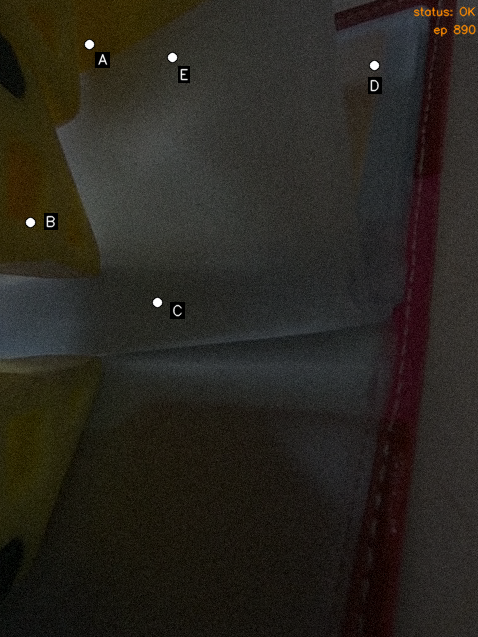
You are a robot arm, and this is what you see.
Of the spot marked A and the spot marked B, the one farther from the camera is the spot marked A.
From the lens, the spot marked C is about three inches away.
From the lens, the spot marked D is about four inches away.
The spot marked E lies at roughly three inches from the camera.
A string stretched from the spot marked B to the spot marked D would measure three inches.
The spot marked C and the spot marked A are two inches apart.
